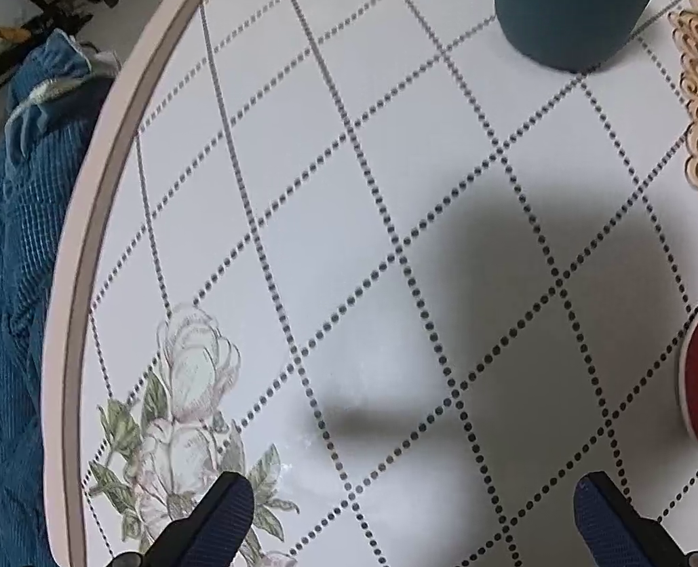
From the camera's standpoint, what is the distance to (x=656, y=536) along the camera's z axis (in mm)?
58

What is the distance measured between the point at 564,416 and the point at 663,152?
0.141 metres

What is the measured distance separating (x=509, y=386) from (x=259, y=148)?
0.165 metres

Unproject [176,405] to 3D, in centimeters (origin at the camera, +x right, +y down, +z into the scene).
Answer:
(-9.0, 5.8, 19.4)

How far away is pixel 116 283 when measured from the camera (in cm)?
21.5

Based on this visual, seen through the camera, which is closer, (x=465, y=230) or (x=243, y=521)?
(x=243, y=521)

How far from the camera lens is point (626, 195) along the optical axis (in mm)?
159

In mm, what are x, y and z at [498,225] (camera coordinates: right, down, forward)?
(63, -26, 171)

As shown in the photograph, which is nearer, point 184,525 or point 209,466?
point 184,525

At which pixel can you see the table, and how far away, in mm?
(410,166), 184 mm

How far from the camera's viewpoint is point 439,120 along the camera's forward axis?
0.184 m

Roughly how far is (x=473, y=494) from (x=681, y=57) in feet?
0.886

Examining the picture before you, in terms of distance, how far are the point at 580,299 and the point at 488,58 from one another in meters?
0.130

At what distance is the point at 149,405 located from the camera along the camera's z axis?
0.198 metres

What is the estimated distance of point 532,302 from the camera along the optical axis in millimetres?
163

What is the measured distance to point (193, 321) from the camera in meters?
0.198

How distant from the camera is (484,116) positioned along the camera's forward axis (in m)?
0.179
